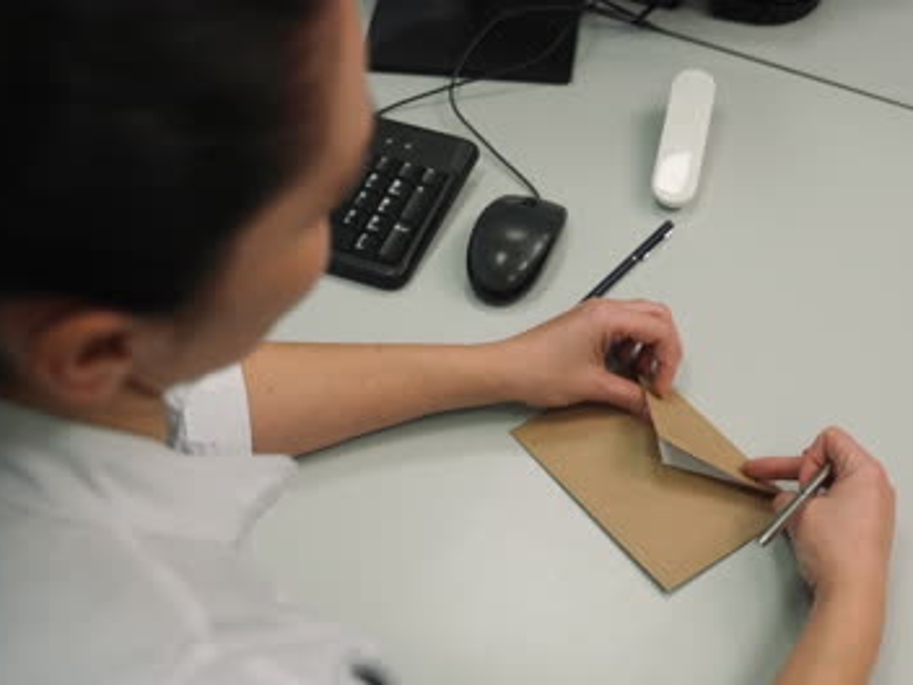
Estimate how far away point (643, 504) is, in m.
0.634
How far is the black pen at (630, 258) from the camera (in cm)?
76.2
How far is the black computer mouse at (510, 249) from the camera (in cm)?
74.0
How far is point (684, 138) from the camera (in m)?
0.813
